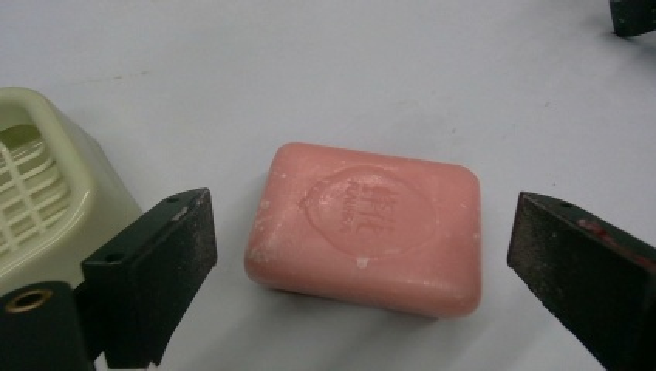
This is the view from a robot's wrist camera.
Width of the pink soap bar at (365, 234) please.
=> 7.2 cm
